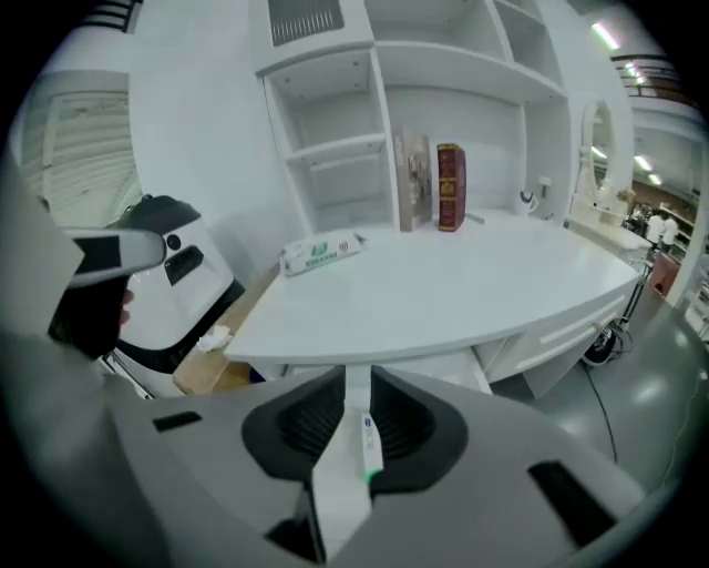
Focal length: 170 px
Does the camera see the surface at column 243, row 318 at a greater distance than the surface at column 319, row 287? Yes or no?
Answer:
Yes
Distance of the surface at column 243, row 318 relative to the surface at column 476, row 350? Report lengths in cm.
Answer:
52.4 cm
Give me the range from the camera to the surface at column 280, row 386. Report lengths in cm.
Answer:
7.1 cm
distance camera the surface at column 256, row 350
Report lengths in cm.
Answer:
18.3 cm
